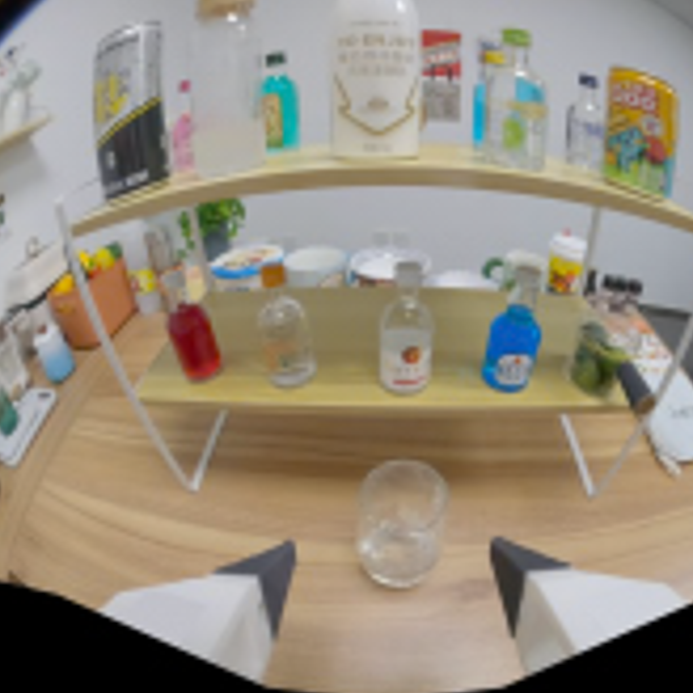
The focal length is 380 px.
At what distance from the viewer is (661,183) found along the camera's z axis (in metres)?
0.151

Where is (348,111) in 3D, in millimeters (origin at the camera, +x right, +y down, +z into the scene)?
(-2, -127, 170)

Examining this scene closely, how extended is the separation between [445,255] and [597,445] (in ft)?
5.956

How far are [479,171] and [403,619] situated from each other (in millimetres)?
351

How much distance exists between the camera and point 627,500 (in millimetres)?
317

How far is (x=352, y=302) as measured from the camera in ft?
1.322

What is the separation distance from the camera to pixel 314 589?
295 mm

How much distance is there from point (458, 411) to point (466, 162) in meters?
0.177

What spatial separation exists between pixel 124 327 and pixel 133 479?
0.460 metres

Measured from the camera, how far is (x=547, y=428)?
42.8cm

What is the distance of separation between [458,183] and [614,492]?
15.83 inches

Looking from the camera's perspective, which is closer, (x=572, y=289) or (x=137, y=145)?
(x=137, y=145)

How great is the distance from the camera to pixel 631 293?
62.1 centimetres

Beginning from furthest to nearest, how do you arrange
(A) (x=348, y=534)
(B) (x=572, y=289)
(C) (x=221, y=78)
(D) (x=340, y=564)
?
1. (B) (x=572, y=289)
2. (A) (x=348, y=534)
3. (D) (x=340, y=564)
4. (C) (x=221, y=78)

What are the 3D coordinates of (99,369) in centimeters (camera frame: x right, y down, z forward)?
(-50.0, 3.7, 61.8)

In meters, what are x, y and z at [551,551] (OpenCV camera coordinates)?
(0.206, 0.210, 0.292)

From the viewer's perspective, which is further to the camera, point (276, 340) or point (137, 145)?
point (276, 340)

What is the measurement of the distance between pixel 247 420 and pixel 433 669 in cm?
38.3

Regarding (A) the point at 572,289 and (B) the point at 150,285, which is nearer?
(A) the point at 572,289

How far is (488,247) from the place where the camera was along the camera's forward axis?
1.995m

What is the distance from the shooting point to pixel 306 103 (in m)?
1.635

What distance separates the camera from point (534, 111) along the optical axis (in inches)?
6.15

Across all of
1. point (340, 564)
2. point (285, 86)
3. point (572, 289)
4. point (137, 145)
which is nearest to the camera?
point (137, 145)
